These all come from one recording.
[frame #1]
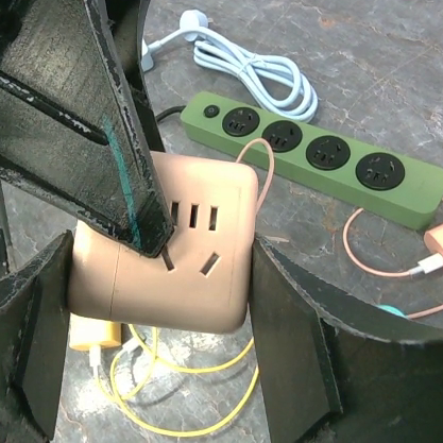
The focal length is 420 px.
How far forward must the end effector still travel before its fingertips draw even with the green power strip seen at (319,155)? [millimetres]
~175 mm
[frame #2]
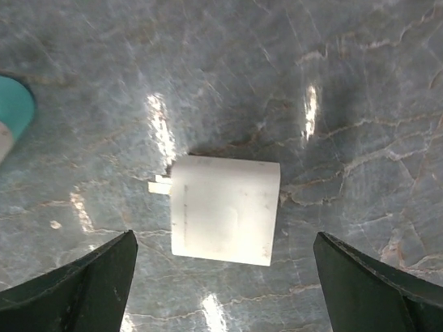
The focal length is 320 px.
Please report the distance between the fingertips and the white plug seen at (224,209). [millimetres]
~19 mm
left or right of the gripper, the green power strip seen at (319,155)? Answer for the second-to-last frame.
right
